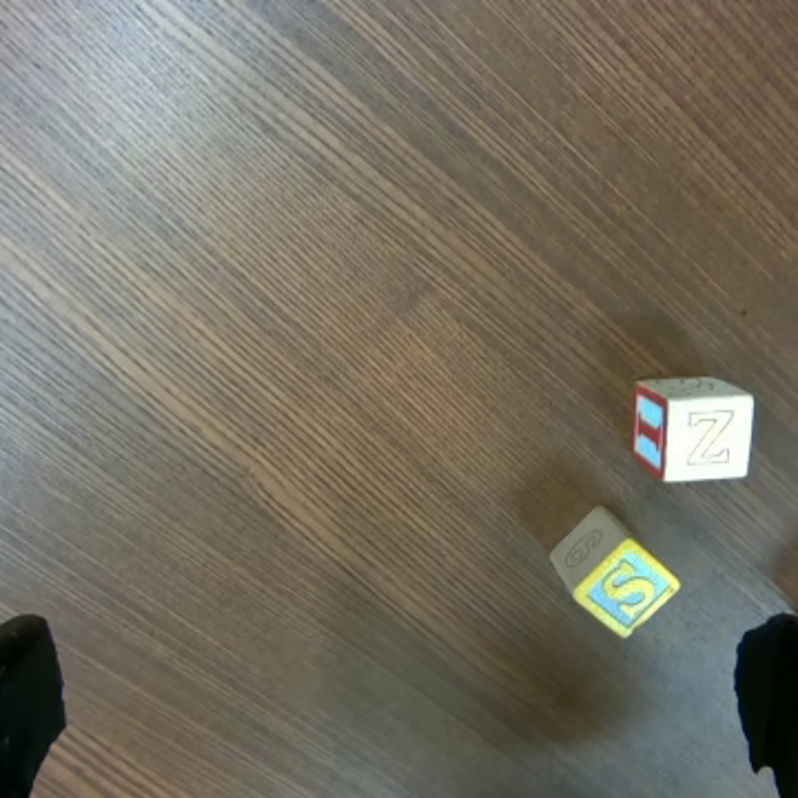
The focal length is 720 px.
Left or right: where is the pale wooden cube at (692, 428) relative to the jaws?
right
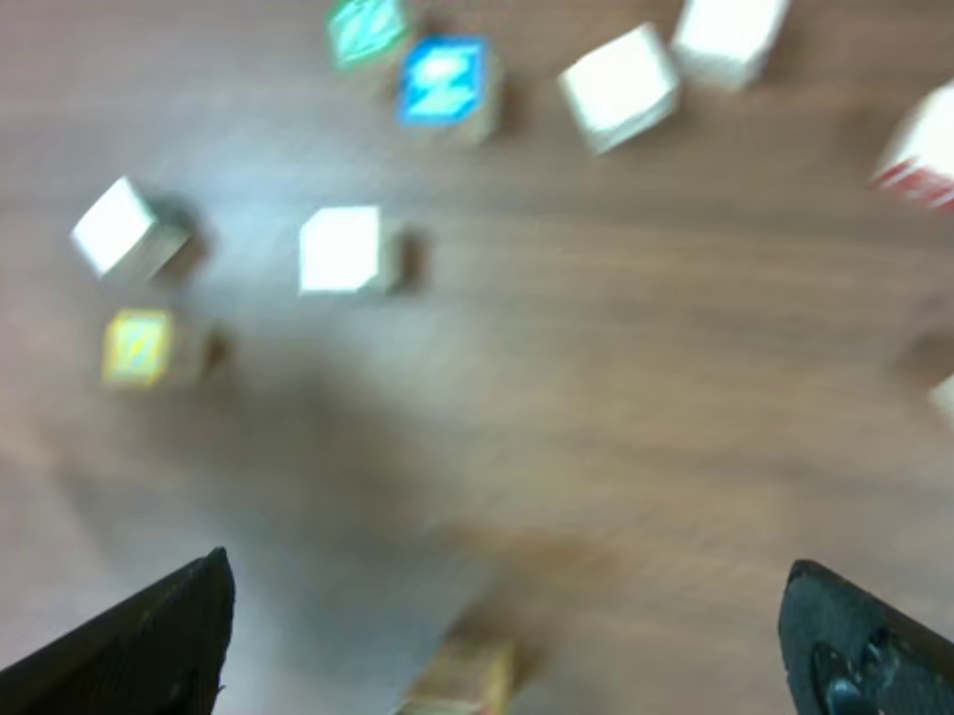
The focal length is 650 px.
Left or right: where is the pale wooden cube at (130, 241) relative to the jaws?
left
